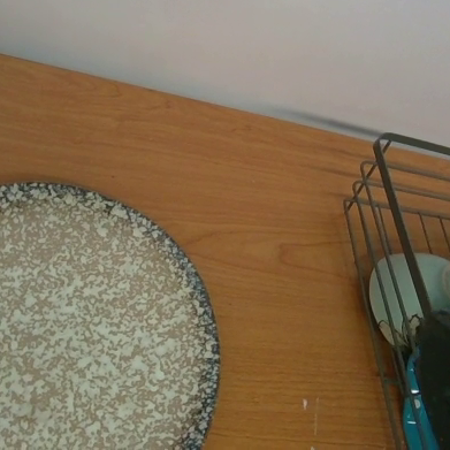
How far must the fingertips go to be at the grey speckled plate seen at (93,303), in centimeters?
~29.1cm.
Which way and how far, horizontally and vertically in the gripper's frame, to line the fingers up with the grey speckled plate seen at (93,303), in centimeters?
Left: 8.7cm, then down: 17.5cm.
